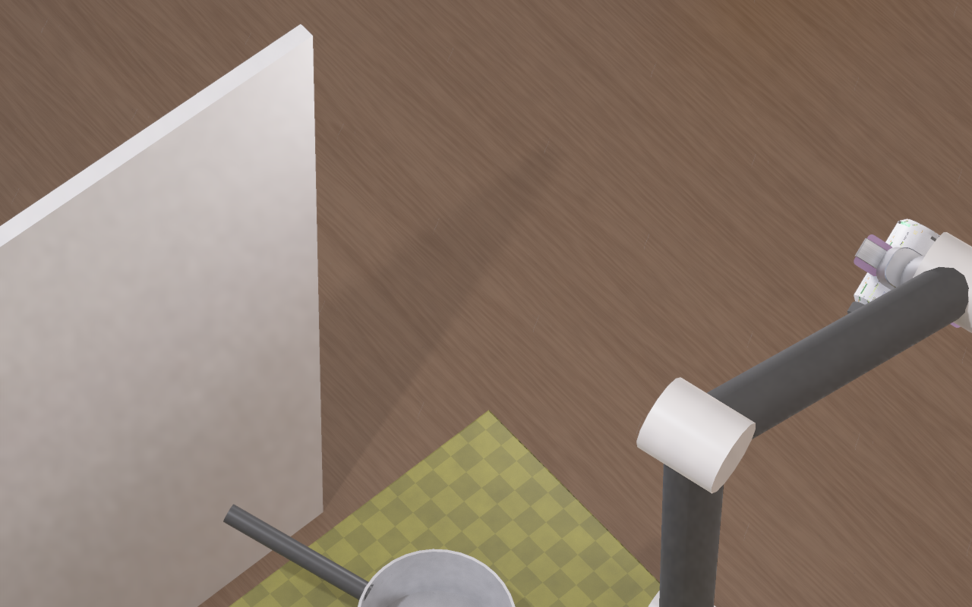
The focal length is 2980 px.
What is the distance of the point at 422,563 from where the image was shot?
3192 mm

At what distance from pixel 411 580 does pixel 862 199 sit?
144.5 cm

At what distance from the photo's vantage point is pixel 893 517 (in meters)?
4.160

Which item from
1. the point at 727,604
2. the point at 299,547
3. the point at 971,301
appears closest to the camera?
the point at 971,301

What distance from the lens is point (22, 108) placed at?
4.459 meters

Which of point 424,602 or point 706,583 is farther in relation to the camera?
point 424,602

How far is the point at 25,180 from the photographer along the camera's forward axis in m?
4.394

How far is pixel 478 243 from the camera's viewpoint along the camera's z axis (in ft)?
14.324

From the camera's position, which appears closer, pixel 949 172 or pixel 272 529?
pixel 272 529

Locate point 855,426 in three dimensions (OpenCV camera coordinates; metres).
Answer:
(0.525, 0.174, 4.233)

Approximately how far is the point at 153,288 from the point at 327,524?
88.0cm

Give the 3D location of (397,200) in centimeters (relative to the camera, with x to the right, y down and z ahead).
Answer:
(-13.1, -15.2, 439.9)

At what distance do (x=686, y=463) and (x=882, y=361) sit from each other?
0.281m

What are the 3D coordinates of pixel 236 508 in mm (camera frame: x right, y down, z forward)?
(-265, 218, 3158)

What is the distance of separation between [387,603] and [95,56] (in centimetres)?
153.7

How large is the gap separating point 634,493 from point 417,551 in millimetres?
1031

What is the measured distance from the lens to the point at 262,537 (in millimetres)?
3152

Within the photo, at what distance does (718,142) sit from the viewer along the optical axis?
4.474 m

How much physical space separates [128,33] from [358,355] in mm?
665

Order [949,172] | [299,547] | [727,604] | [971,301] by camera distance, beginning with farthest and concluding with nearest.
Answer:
[949,172], [727,604], [299,547], [971,301]

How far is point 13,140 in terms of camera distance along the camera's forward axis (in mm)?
4429

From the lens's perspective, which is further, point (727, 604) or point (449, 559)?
point (727, 604)

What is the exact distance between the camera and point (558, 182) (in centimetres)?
442.6
